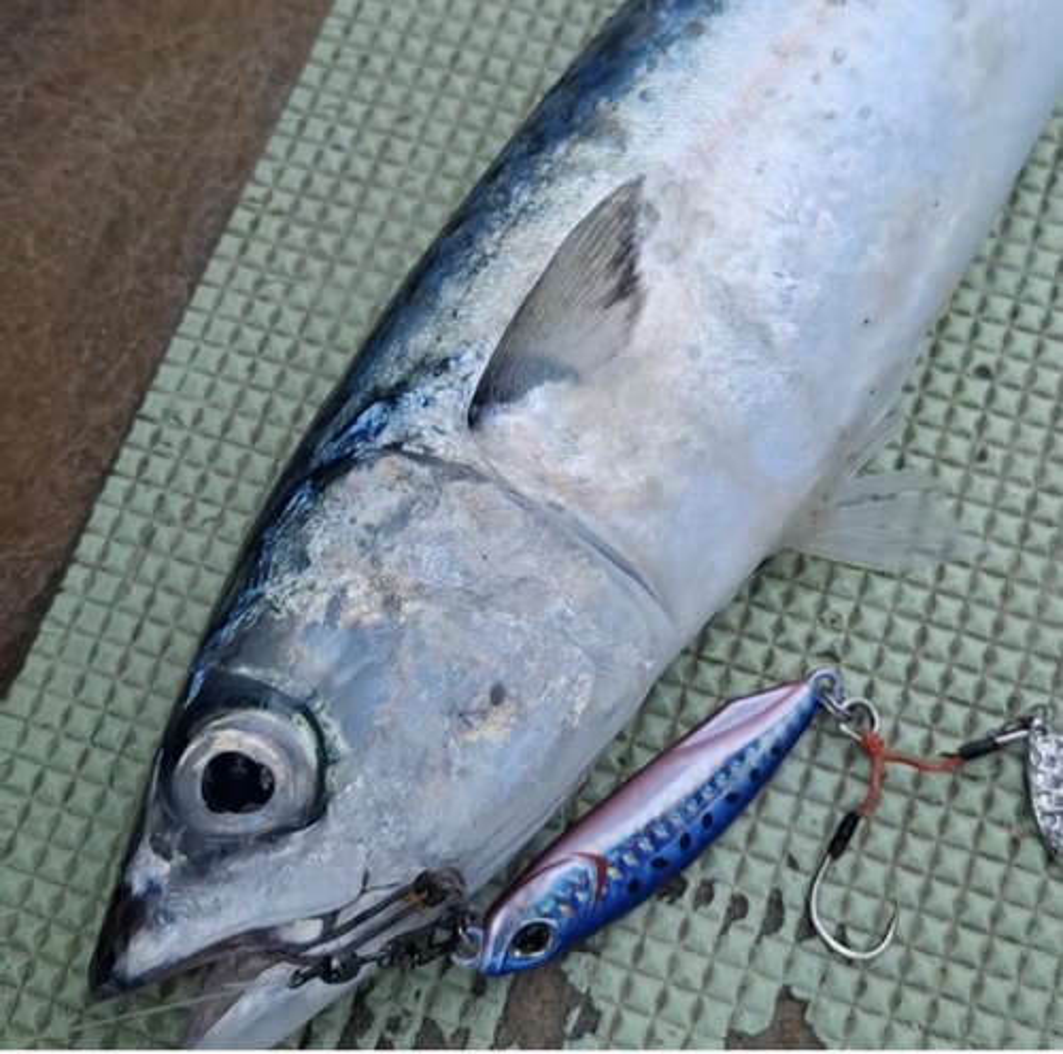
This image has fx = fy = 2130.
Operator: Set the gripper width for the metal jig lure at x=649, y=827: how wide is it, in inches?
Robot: Something like 0.5 in.
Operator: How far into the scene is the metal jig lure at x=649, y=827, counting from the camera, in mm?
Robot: It's about 294 mm away.
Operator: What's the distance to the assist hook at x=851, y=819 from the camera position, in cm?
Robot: Roughly 30.1 cm.
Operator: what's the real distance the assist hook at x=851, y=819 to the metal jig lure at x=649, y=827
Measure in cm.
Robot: roughly 3.0 cm
